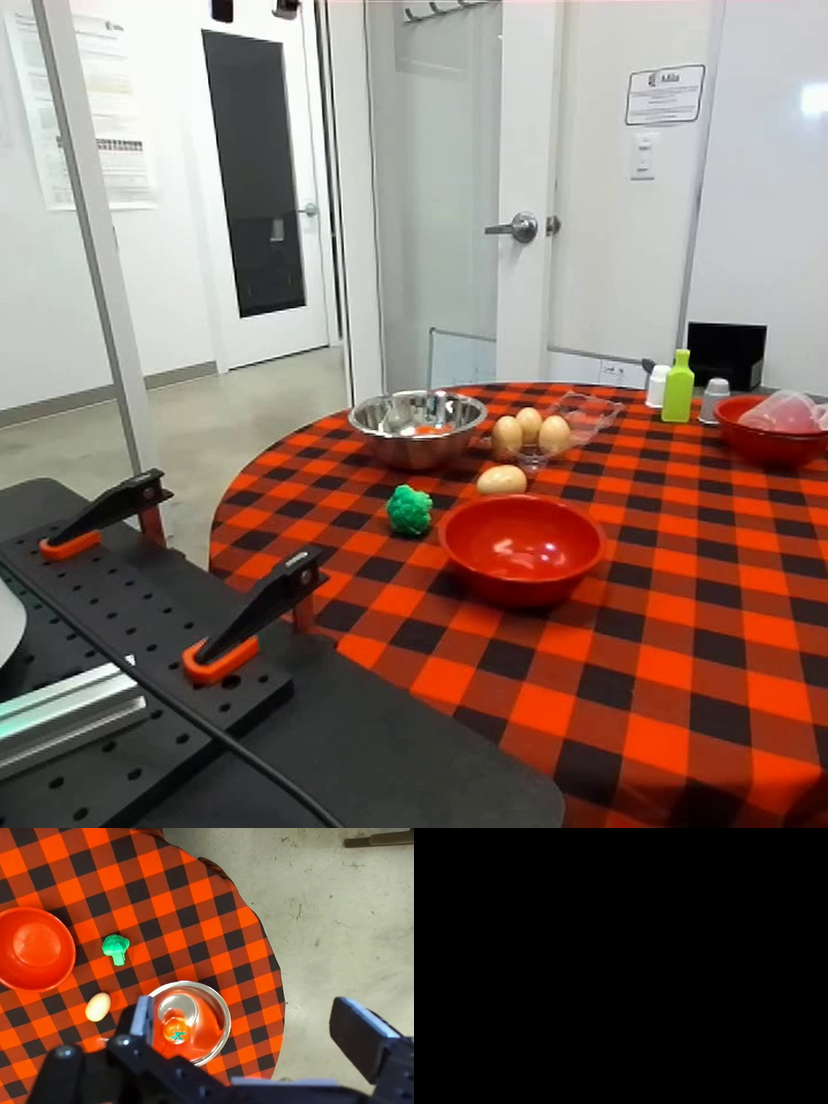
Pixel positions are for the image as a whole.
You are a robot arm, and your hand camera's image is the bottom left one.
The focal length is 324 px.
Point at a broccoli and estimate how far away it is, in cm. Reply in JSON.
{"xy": [115, 947], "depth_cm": 60.2}
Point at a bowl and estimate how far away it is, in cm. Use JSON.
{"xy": [29, 948], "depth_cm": 63.7}
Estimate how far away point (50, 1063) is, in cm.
10.2
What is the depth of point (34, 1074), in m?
0.721
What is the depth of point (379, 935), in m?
1.513
